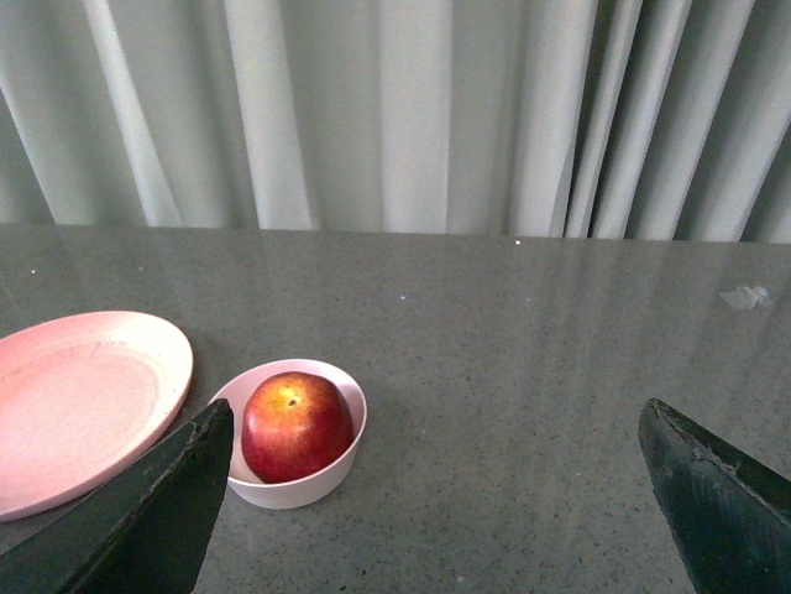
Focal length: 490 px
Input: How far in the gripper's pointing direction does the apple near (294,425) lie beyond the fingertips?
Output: Still 0.174 m.
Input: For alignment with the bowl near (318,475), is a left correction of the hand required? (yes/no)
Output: yes
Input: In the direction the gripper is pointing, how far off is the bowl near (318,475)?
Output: That'd be 0.154 m.
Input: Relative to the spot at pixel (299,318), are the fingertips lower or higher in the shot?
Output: In the shot, the fingertips appear lower than the spot at pixel (299,318).
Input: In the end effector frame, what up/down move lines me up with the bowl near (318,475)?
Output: 0.199 m down relative to the gripper axis.
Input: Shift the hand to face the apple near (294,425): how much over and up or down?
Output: Shift it 0.078 m left and 0.172 m down.
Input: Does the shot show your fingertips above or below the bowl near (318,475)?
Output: The fingertips appear above the bowl near (318,475) in the shot.
